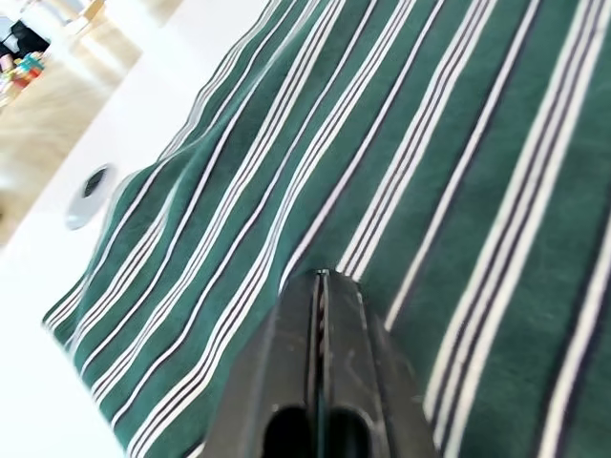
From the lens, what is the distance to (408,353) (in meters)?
0.075

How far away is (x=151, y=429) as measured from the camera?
103mm

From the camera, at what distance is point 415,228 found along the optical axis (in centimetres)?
8.8

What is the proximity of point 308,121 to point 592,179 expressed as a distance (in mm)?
100

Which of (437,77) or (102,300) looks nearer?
(437,77)

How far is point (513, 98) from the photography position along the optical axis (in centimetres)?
8.7

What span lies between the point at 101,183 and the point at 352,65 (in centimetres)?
21.1

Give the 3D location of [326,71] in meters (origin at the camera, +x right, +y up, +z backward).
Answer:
(0.006, 0.084, -0.137)

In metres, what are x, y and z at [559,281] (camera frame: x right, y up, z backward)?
(0.058, -0.008, -0.068)

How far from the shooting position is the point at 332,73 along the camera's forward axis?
0.134 meters

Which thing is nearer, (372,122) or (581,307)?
(581,307)

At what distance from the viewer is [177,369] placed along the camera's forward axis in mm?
110

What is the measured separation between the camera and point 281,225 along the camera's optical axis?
0.370 feet

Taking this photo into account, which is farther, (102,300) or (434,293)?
(102,300)

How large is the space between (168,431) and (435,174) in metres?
0.125

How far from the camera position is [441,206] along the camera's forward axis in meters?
0.087

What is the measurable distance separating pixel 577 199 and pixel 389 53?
0.091m

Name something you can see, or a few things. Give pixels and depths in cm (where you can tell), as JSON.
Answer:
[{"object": "striped cloth", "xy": [449, 191], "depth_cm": 8.7}, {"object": "disc", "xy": [91, 185]}]
